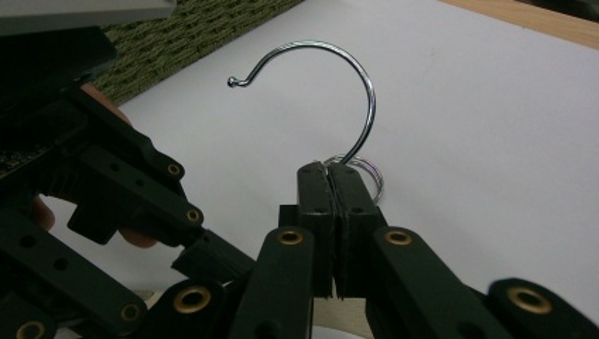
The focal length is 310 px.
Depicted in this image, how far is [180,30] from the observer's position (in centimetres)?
28.5

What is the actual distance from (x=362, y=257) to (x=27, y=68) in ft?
0.35

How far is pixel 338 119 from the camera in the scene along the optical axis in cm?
25.7

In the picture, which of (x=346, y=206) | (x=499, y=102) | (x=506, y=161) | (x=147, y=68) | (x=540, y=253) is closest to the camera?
(x=346, y=206)

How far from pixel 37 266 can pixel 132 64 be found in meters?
0.24

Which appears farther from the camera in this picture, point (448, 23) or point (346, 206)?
point (448, 23)

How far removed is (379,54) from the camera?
1.000ft

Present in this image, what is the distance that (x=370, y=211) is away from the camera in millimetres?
78

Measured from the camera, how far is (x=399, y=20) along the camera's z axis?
1.110 ft

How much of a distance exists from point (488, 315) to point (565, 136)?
254 millimetres

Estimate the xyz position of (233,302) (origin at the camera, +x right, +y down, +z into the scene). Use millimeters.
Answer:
(-12, 25, 58)

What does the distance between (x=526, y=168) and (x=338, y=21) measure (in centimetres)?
23.9

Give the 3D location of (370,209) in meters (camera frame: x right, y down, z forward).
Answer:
(0.019, 0.011, 0.079)

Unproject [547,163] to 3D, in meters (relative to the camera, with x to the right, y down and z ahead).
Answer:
(0.177, -0.004, 0.218)

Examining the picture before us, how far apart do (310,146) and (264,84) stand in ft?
0.29

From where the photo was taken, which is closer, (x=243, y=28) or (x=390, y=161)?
(x=390, y=161)

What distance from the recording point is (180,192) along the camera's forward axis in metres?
0.13

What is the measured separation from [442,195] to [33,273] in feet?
0.69

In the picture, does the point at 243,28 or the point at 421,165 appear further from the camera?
the point at 243,28

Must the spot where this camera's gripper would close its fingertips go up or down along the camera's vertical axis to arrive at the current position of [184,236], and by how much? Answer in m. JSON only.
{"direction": "down", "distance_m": 0.019}

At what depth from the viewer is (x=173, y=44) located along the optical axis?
0.29m

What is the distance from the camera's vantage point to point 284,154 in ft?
0.78

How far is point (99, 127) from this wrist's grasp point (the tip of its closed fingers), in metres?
0.09

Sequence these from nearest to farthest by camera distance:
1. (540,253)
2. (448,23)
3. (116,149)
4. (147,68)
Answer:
(116,149) < (540,253) < (147,68) < (448,23)

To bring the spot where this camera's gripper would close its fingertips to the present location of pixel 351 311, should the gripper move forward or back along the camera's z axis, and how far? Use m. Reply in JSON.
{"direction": "forward", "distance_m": 0.057}

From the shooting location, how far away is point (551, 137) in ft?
0.76

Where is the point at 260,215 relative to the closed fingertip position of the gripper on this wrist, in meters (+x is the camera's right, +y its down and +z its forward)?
(-0.035, 0.025, 0.097)
